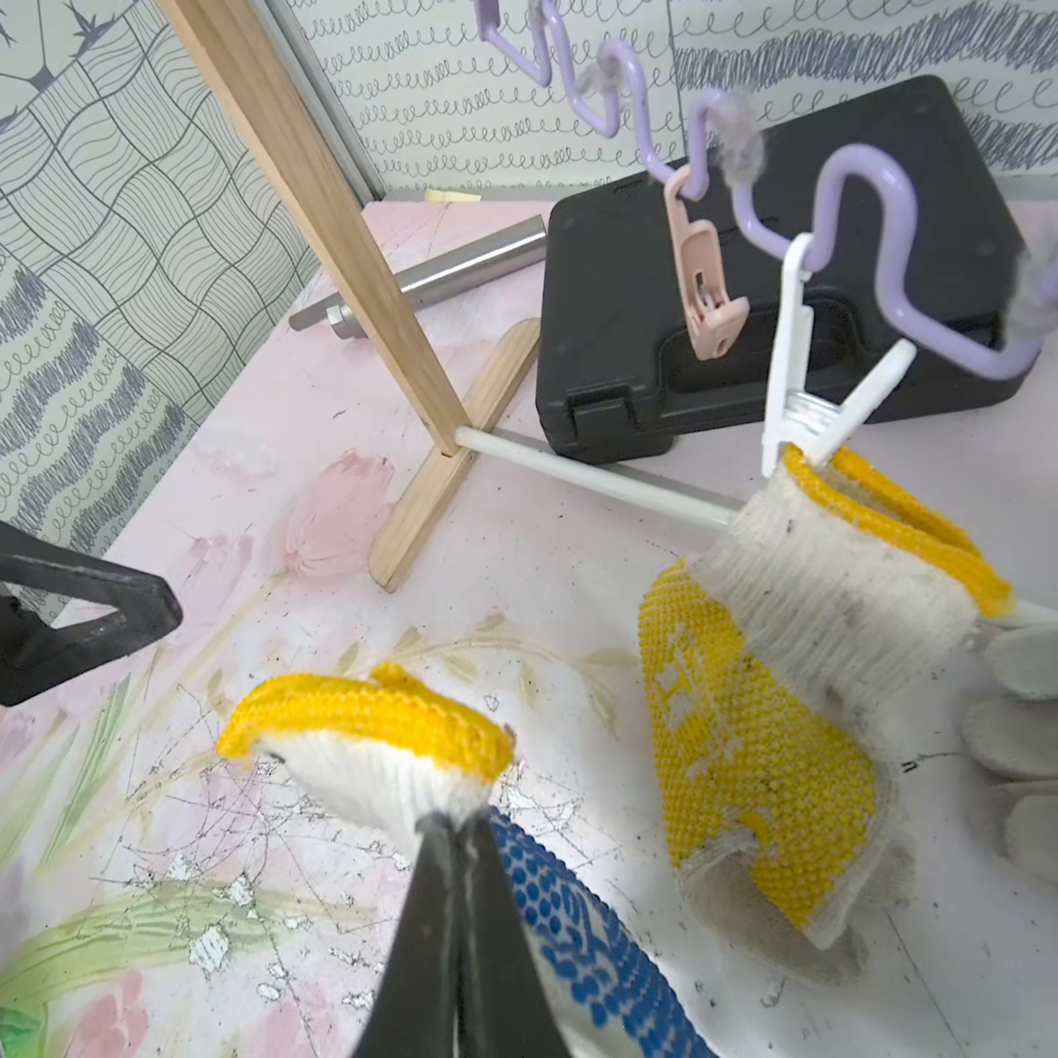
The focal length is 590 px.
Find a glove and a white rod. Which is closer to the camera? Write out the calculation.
Glove: pixel (841, 585), depth ≈ 17.5 cm
White rod: pixel (607, 482), depth ≈ 34.3 cm
Compare the depths: 17.5 < 34.3
Answer: glove
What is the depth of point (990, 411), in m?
0.30
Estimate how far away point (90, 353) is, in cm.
56.2
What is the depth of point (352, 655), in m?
0.39
